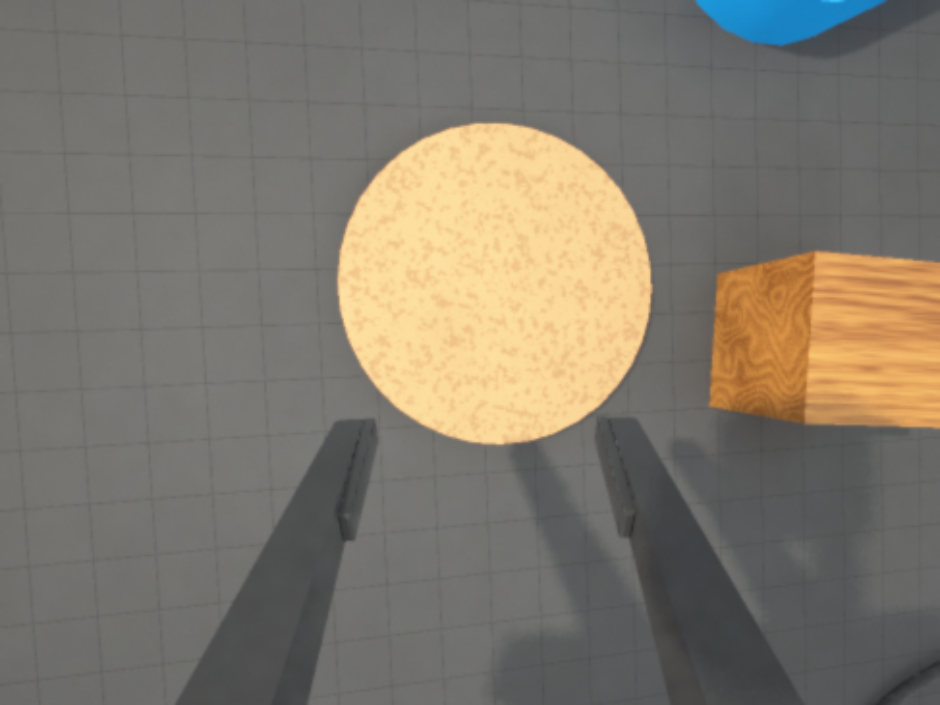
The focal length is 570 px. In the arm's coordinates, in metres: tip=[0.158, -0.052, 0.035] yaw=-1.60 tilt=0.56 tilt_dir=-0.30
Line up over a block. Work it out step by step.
Block: at (836, 340)
Going straight down, the gripper lands at: (448, 396)
Gap right in the picture ≈ 0.101 m
Gap up in the picture ≈ 0.016 m
Picture right, in the arm's axes = (cos(yaw), sin(yaw)) = (cos(-1.60), sin(-1.60)) = (-0.029, -1.000)
Picture up, in the arm's axes = (-sin(yaw), cos(yaw)) = (1.000, -0.029)
Move = gap right * picture right + gap up * picture up = 0.101 * (-0.029, -1.000) + 0.016 * (1.000, -0.029) = (0.013, -0.101) m
Goal = tip + move = (0.158, -0.052) + (0.013, -0.101) = (0.171, -0.153) m
Length of the move = sqrt(0.013^2 + (-0.101)^2) = 0.102 m
Lined up already (within 0.02 m)? 0.102 >= 0.02, so no
